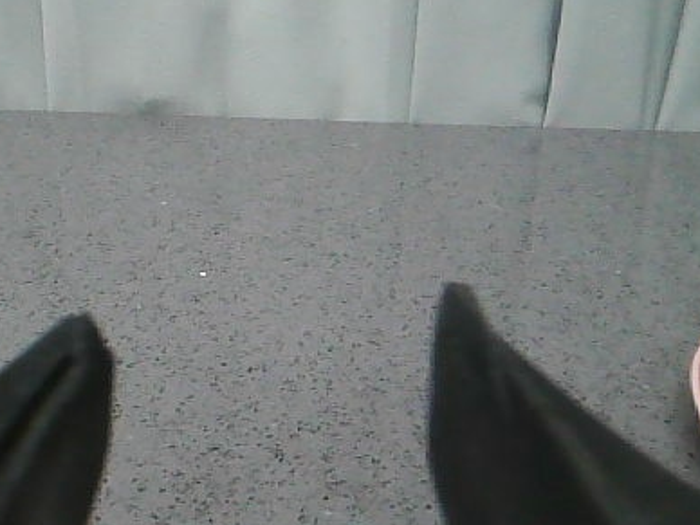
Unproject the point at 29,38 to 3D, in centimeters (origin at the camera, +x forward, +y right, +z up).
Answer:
(72.2, -27.1, 18.9)

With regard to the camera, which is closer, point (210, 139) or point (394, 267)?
point (394, 267)

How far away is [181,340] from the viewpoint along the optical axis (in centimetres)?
46.1

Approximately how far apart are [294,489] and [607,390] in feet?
0.538

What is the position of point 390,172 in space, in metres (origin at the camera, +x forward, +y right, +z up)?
(0.671, 0.031, 0.068)

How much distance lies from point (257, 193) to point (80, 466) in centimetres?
53.1

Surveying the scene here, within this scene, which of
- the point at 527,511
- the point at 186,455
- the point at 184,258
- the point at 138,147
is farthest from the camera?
the point at 138,147

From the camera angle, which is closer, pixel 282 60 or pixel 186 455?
pixel 186 455

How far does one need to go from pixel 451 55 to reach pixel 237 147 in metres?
0.197

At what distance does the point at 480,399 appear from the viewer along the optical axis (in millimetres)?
106

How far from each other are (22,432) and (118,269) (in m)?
0.449

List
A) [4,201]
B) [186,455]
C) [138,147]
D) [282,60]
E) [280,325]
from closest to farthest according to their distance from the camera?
1. [186,455]
2. [280,325]
3. [4,201]
4. [138,147]
5. [282,60]

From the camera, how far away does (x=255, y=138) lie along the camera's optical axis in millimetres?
724

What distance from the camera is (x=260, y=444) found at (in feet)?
1.293

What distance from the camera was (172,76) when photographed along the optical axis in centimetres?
74.4

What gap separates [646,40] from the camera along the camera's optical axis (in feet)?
2.422

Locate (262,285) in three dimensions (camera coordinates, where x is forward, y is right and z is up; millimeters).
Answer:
(515, -51, -14)

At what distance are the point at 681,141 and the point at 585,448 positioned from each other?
2.367 feet

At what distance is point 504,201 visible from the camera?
63.3cm

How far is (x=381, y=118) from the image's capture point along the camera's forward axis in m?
0.769

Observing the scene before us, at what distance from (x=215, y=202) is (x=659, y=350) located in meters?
0.298

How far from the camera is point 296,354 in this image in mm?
455

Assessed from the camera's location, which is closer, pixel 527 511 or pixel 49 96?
pixel 527 511
